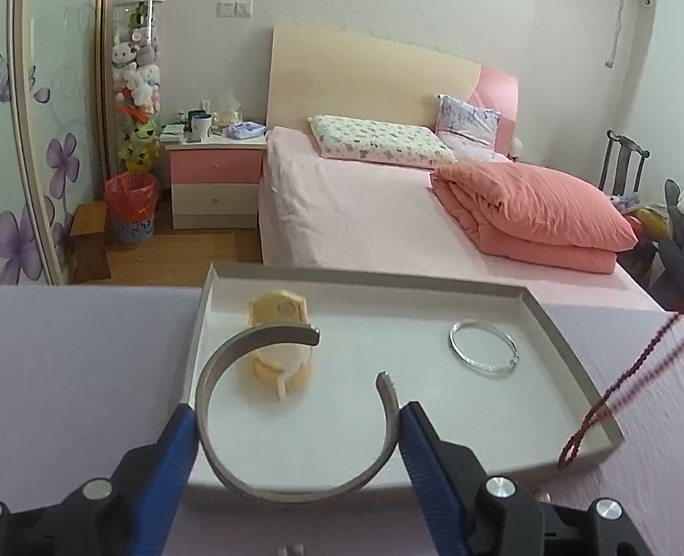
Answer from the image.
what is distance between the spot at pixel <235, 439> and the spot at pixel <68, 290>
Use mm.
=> About 237mm
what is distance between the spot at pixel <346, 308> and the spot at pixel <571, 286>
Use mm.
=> About 1128mm
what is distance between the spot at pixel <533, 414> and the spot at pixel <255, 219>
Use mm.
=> About 1797mm
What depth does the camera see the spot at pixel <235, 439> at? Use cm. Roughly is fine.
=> About 23cm
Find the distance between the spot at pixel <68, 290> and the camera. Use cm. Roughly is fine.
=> About 32cm
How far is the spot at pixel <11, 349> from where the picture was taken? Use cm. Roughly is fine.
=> About 25cm
